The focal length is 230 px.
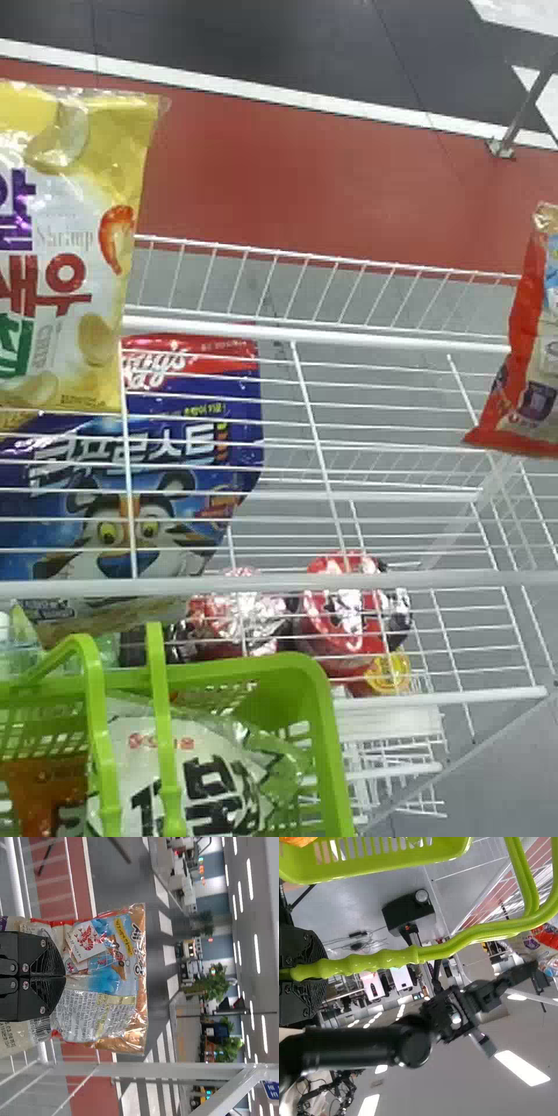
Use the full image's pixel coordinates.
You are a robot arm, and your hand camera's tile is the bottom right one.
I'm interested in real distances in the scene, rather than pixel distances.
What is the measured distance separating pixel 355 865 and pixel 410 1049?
320 millimetres

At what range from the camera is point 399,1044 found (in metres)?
0.418

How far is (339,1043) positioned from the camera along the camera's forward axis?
1.307 feet

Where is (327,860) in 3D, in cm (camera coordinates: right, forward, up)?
(-13.1, 31.9, 16.9)

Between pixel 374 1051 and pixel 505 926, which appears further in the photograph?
pixel 374 1051

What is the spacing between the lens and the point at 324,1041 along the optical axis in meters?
0.393

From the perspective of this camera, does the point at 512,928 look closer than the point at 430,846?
Yes

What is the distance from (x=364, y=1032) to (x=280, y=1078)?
0.151m

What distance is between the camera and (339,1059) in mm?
393

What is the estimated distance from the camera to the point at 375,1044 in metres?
0.411

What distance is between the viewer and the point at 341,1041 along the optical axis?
1.314 ft

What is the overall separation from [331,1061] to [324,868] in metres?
0.313

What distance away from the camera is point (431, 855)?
0.319 metres

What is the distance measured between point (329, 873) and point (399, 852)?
0.106 meters

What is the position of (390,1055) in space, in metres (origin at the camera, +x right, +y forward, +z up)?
(-0.051, 0.416, -0.145)

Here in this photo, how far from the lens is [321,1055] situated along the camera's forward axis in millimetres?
384

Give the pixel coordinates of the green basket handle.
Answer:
(389, 958)
